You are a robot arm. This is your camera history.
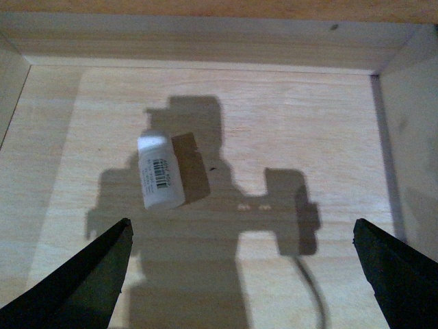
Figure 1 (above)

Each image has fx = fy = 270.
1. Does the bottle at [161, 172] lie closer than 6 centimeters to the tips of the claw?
no
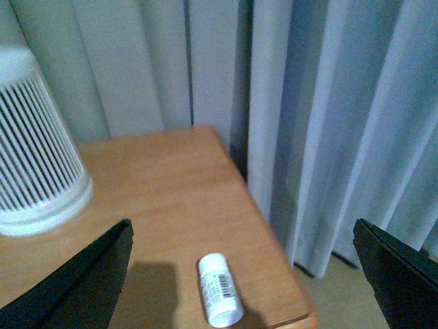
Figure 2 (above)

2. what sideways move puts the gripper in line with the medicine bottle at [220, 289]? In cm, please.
left: 0.7
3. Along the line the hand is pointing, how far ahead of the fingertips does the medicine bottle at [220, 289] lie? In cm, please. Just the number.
7.5
